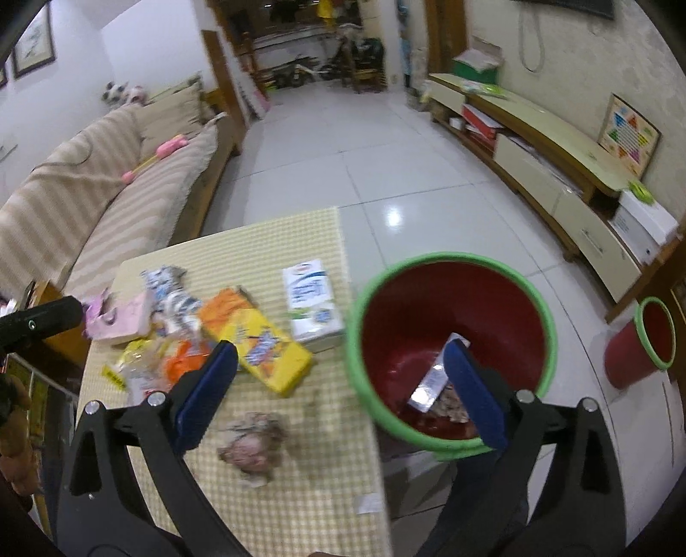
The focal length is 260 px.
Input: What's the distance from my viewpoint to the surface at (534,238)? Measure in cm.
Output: That's 89.6 cm.
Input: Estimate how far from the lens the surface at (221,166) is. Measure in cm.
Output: Its depth is about 143.4 cm.
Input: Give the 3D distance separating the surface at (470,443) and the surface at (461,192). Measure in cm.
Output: ~118.7 cm
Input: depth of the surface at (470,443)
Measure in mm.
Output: Somewhere near 185 mm.
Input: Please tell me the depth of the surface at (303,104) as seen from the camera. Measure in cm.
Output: 258.3 cm or so.
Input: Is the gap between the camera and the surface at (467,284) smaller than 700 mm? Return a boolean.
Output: True
